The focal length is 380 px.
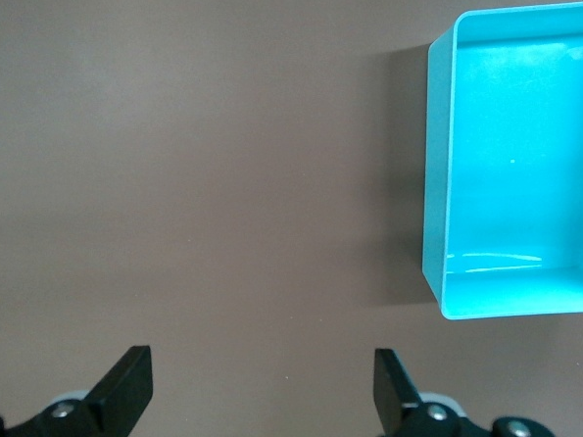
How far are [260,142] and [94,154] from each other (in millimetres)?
215

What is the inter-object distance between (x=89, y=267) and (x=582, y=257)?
68.0 cm

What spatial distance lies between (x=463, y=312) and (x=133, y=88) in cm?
47.7

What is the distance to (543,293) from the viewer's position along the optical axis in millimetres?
456

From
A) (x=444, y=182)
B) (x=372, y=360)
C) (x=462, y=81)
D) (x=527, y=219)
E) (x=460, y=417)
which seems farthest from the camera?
(x=372, y=360)

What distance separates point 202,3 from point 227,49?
0.187 feet

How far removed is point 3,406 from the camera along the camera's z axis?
0.597 metres

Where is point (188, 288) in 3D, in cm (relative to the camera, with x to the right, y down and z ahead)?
(-14.6, 10.0, 53.7)

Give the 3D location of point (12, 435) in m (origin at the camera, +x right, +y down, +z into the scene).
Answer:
(-0.076, 0.059, 0.102)

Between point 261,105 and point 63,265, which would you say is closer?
point 261,105

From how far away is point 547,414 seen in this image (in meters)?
0.589

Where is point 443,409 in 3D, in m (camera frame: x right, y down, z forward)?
(0.042, 0.053, 0.104)

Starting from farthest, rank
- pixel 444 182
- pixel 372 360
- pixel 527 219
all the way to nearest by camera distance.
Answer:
pixel 372 360, pixel 527 219, pixel 444 182

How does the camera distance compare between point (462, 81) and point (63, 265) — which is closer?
point (462, 81)

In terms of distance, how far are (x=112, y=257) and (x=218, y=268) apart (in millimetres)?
150

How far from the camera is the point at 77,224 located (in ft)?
1.684

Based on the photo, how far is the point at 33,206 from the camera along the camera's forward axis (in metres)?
0.507

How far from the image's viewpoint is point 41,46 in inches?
17.80

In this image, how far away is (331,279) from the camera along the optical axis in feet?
1.743

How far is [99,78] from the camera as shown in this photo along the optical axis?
461mm

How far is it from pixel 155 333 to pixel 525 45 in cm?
61.8

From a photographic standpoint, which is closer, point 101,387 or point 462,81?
point 101,387

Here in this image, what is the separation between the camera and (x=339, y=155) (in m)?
0.484
